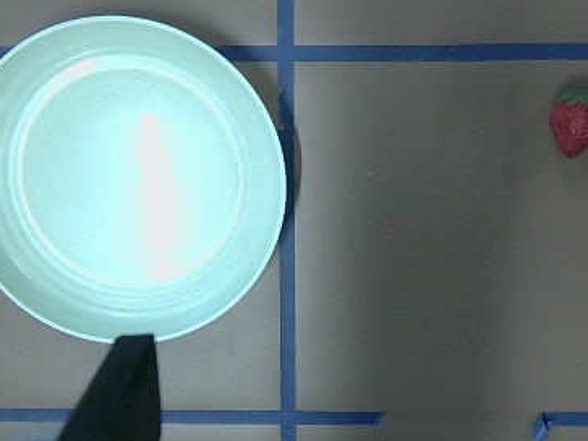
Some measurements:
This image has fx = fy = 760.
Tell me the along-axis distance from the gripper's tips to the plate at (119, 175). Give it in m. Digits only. 0.305
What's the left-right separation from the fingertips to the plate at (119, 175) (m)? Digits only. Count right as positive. -0.148
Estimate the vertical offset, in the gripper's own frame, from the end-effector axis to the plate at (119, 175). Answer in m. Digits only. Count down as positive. 0.027
